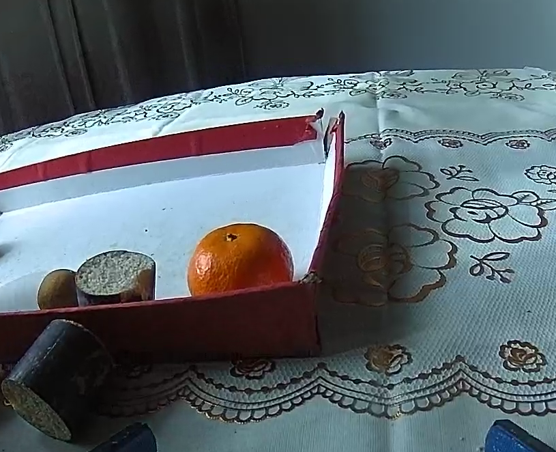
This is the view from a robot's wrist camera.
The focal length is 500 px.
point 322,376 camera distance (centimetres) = 18.2
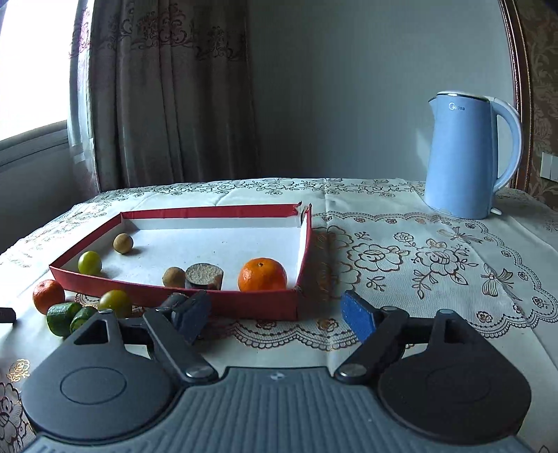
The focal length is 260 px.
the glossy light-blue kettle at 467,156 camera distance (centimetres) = 35.4
